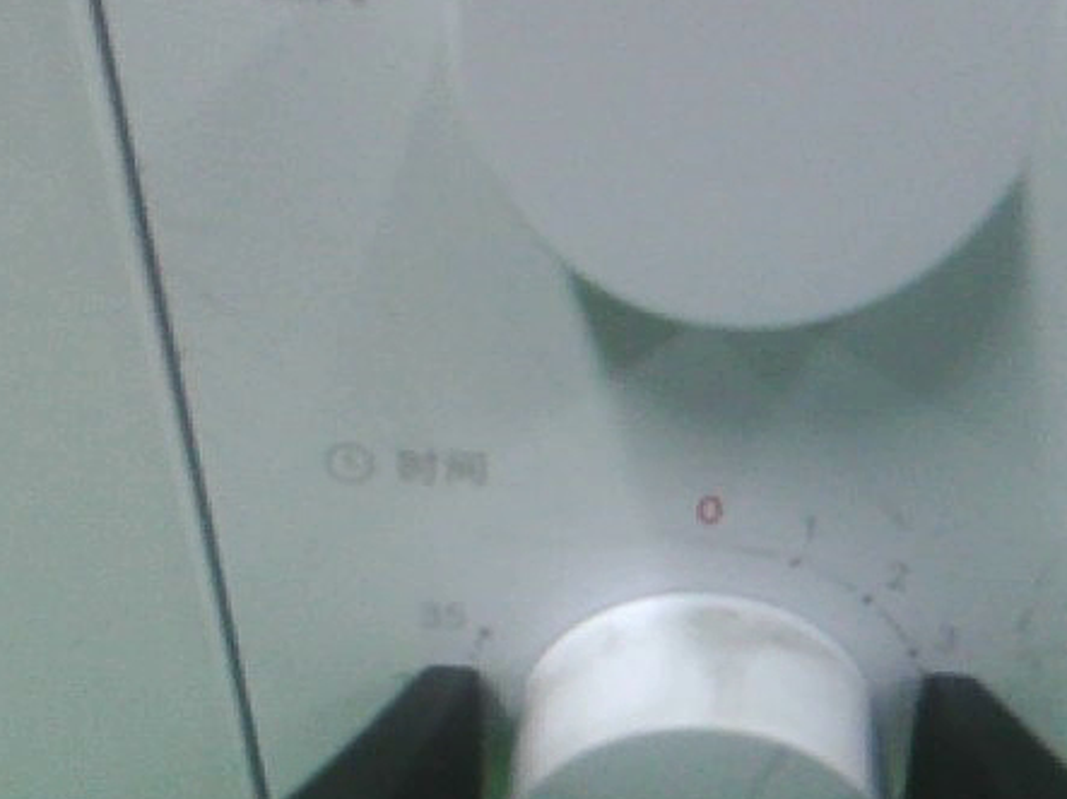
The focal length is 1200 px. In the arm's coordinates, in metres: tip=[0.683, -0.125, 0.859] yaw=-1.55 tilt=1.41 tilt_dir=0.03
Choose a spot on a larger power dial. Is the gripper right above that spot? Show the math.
Larger power dial: pixel (752, 104)
Going straight down, the gripper lands at: (707, 756)
Error right in the picture ≈ 0.002 m
Error up in the picture ≈ -0.015 m (as if seen from straight overhead; perspective puts the point's pixel above the landing spot)
Picture right, in the arm's axes = (cos(yaw), sin(yaw)) = (cos(-1.55), sin(-1.55)) = (0.021, -1.000)
Picture up, in the arm's axes = (-sin(yaw), cos(yaw)) = (1.000, 0.021)
Move = error right × picture right + error up × picture up = 0.002 × (0.021, -1.000) + (-0.015) × (1.000, 0.021) = (-0.015, -0.002) m
New position = tip + move = (0.683, -0.125) + (-0.015, -0.002) = (0.668, -0.127) m
Length of the move = √((-0.015)² + (-0.002)²) = 0.015 m
Lined up (within 0.02 m)? 0.015 < 0.02, so yes
